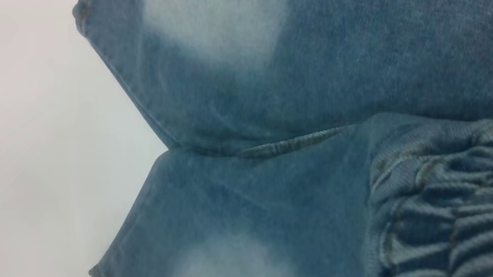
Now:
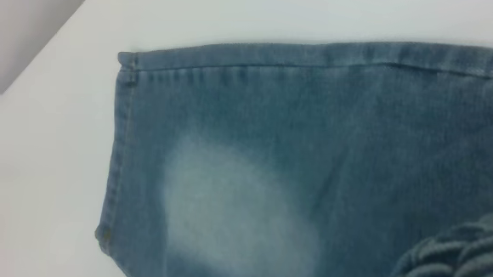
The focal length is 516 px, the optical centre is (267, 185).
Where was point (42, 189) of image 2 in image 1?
[18, 11]
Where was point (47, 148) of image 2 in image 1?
out of view
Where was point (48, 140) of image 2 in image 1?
out of view
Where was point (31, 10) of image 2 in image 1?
out of view
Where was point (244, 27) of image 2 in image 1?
out of view
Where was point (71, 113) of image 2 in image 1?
out of view
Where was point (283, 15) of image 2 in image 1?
out of view
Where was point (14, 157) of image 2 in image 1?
out of view
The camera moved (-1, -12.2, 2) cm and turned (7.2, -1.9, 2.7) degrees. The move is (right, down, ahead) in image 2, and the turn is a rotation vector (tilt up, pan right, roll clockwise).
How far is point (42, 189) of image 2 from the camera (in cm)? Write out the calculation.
Same point in image 1: (18, 11)
Lens distortion: small
With the camera's turn undone = (18, 11) rotated by (-7.2, 1.9, -2.7) degrees = (40, 93)
Disparity in y = 93 − 189 = -96 px
Pixels from centre = 93 − 185 = -92 px
Depth = (focal length × move down − pixels from centre × move ahead) ÷ disparity = (516 × (-12.2) − (-92) × 2) ÷ (-96) = (-6295.2 − (-184)) ÷ (-96) = -6111.2 ÷ (-96) = 63.7 cm
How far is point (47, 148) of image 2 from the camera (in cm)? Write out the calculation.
Same point in image 1: out of view, so can't triangulate
Estimated depth ≈ 62.8 cm
